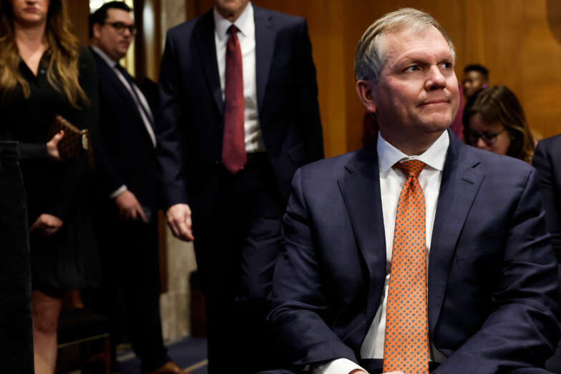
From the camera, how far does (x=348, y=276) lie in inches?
68.0

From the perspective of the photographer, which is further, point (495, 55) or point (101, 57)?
point (495, 55)

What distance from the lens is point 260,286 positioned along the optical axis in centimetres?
261

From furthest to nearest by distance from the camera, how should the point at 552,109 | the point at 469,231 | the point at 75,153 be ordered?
the point at 552,109, the point at 75,153, the point at 469,231

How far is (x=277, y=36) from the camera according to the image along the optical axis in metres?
2.83

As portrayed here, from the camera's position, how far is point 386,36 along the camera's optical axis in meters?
1.89

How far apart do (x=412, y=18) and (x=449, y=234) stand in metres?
0.52

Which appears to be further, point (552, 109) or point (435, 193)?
point (552, 109)

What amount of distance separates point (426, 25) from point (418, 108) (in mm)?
201

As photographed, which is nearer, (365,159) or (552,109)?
(365,159)

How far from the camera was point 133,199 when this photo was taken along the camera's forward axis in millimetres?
3731

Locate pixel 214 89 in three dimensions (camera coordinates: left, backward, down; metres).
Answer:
(0.23, -2.80, -0.33)

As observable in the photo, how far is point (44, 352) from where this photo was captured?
2.70 metres

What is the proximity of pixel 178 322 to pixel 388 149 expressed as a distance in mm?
3671

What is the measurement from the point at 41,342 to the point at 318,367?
4.49 ft

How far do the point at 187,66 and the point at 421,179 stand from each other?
4.16 ft

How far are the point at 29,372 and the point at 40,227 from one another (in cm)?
122

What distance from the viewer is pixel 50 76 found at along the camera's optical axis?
2724 millimetres

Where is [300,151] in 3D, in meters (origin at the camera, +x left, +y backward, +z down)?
(-0.07, -2.77, -0.12)

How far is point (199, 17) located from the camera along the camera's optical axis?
9.69ft

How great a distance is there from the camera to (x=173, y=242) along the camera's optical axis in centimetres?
537

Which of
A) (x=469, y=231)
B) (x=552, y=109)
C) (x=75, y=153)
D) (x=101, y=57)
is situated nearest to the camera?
(x=469, y=231)

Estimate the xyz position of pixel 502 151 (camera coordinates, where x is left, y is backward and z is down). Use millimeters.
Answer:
(-858, -3121, -135)
